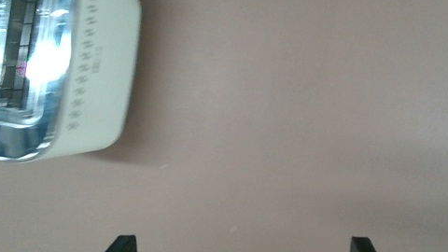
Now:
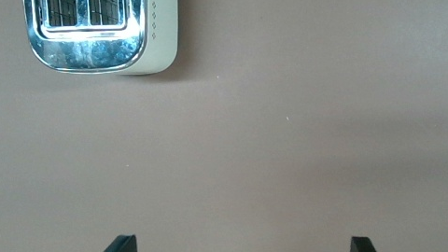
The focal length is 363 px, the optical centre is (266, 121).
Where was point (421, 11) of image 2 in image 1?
[409, 135]
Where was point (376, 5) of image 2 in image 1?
[357, 118]
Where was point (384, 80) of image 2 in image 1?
[353, 206]
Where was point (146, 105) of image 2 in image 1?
[79, 181]
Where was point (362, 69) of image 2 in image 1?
[330, 189]
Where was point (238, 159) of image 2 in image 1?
out of view
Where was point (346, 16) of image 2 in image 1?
[321, 125]
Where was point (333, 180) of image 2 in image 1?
out of view
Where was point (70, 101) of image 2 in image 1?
out of view
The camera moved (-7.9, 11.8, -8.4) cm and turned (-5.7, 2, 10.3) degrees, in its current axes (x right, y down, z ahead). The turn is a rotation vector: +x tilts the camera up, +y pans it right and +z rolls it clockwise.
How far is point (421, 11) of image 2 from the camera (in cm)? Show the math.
In image 1: (409, 135)
Lens distortion: small
With the camera's turn undone = (409, 135) rotated by (5.7, -2, -10.3) degrees = (392, 75)
Shift in y = 75 − 11 = 64 px
Pixels from centre = 75 − 121 = -46 px
Depth = (focal length × move down − pixels from centre × move ahead) / shift = (363 × 11.8 − (-46) × (-8.4)) / 64 = (4283.4 − 386.4) / 64 = 3897 / 64 = 60.9 cm
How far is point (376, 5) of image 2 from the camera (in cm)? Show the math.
In image 1: (357, 118)
Lens distortion: small
With the camera's turn undone = (357, 118) rotated by (5.7, -2, -10.3) degrees = (339, 67)
Shift in y = 67 − 5 = 62 px
Pixels from centre = 67 − 121 = -54 px
Depth = (focal length × move down − pixels from centre × move ahead) / shift = (363 × 11.8 − (-54) × (-8.4)) / 62 = (4283.4 − 453.6) / 62 = 3829.8 / 62 = 61.8 cm
